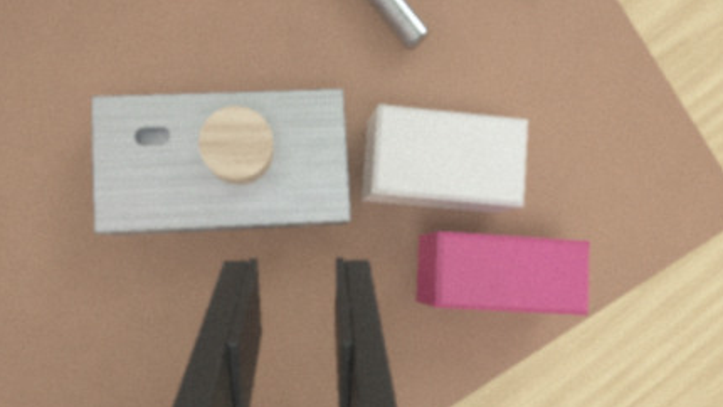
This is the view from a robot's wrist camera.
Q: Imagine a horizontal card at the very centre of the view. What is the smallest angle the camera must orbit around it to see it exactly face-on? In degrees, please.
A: 11°
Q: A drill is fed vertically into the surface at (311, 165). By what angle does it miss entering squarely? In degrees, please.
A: 0°
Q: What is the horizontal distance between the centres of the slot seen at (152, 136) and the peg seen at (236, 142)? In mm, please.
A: 26 mm
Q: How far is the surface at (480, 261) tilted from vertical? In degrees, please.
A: 90°
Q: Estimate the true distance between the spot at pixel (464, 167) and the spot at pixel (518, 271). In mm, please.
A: 35 mm
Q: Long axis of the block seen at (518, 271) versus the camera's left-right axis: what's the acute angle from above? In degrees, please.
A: 3°
